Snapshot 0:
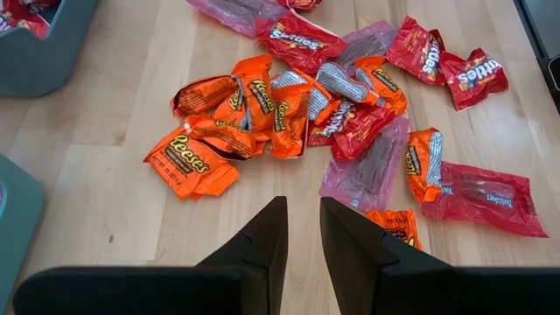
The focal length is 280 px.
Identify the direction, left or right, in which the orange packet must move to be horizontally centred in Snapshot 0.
Right.

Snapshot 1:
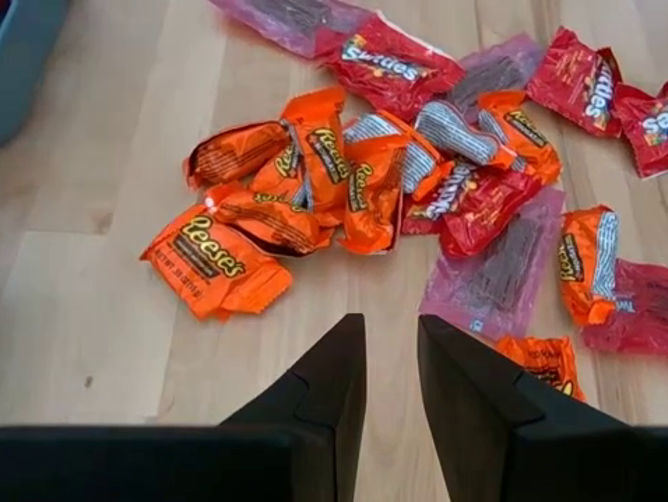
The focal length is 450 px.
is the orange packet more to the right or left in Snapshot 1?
Left.

